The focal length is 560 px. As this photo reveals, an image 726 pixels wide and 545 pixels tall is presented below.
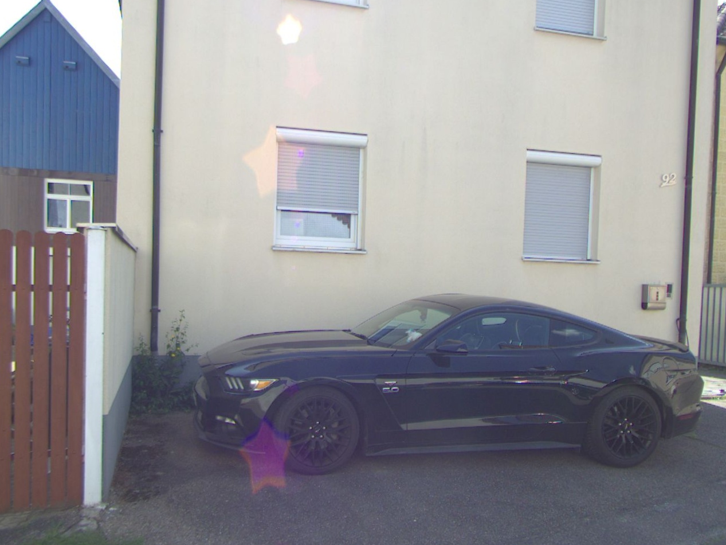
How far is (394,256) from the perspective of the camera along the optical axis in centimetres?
714

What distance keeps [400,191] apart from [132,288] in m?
3.43

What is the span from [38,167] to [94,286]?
1343cm

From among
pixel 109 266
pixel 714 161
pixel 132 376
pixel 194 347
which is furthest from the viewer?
pixel 714 161

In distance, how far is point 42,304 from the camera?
3.17 meters

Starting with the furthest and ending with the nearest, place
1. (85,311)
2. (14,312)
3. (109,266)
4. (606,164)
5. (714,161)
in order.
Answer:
(714,161) > (606,164) > (109,266) > (85,311) > (14,312)

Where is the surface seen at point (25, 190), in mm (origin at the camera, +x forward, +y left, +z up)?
(14285, 9091, 2143)

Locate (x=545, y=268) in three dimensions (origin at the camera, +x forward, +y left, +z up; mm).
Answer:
(7898, -2398, 44)

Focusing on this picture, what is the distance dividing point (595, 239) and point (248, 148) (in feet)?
15.9

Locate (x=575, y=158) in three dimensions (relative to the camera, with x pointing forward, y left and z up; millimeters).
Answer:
(8184, -2846, 1478)

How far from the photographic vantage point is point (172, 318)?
20.5 feet

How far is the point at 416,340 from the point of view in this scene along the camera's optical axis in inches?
181

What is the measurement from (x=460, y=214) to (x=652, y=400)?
3100 millimetres

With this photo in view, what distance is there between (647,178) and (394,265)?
3923mm

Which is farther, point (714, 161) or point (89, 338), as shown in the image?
point (714, 161)

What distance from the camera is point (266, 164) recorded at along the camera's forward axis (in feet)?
21.6

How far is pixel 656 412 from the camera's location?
525 centimetres

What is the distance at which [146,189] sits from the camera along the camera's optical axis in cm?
615

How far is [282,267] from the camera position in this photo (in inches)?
262

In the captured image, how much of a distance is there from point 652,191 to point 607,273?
131cm

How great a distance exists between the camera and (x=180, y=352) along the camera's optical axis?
6273 mm

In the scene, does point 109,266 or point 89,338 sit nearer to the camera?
point 89,338
